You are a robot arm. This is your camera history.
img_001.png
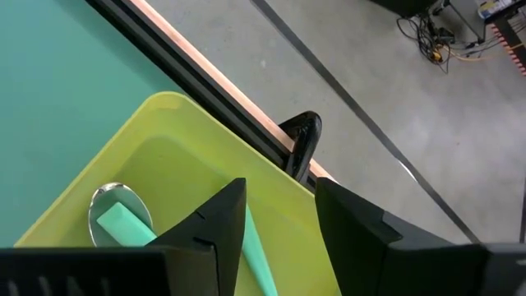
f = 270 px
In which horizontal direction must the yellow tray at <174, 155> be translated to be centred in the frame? Right.
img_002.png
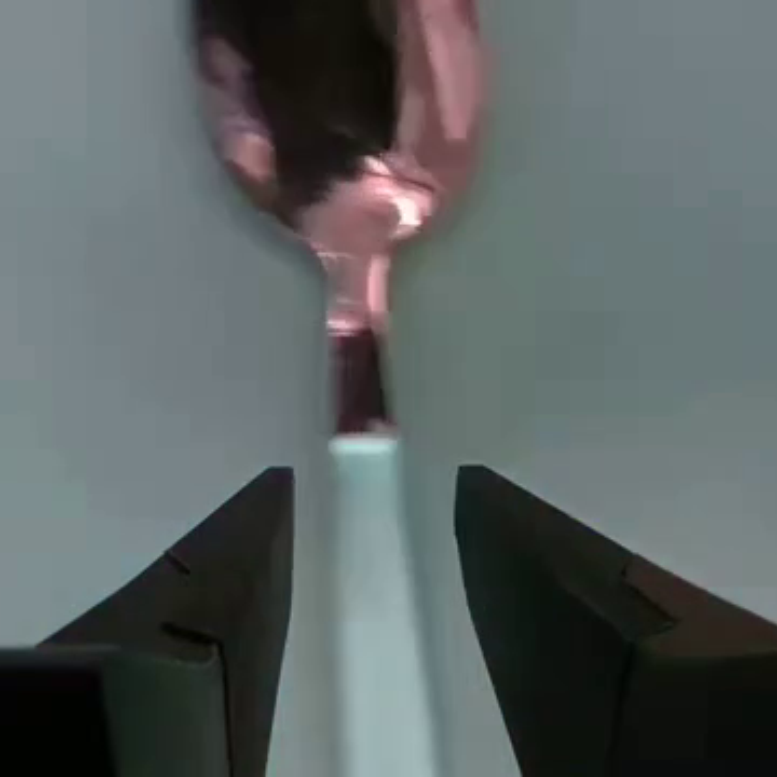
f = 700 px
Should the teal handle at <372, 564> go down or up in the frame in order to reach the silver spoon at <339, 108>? Up.
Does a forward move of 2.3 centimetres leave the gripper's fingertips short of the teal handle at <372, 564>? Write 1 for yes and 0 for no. 0
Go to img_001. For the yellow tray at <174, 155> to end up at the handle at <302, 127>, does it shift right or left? Right.
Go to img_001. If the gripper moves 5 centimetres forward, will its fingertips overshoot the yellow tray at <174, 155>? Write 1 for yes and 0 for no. 0
